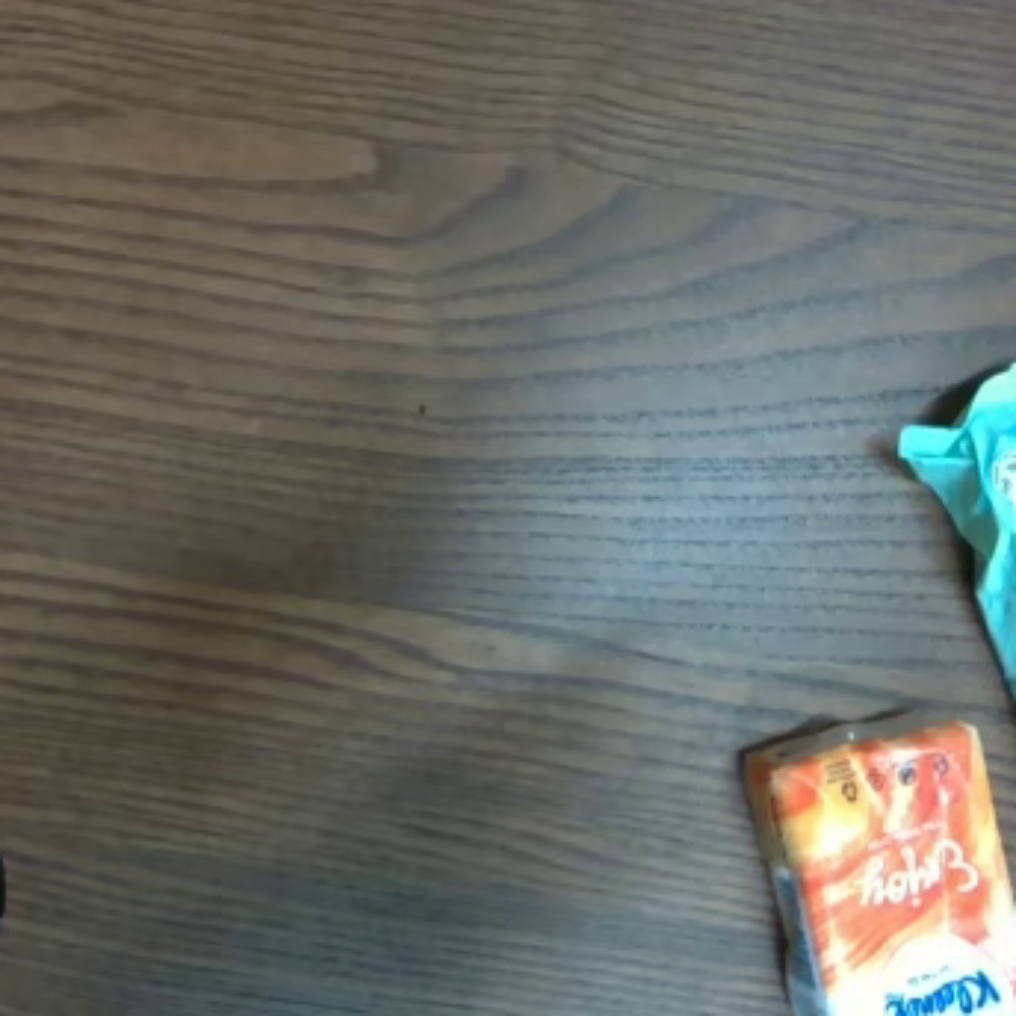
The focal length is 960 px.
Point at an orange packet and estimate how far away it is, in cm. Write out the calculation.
Position in the image: (869, 793)
Edge pixels: (782, 913), (1005, 868)
Apparent span = √((1005 − 782)² + (913 − 868)²) = 227 px
Real span ≈ 5.4 cm
Depth = focal length × real span ÷ apparent span = 960 × 5.4 ÷ 227 = 22.8 cm
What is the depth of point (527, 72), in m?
0.258
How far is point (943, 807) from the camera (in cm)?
22.8
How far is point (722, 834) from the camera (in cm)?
25.3
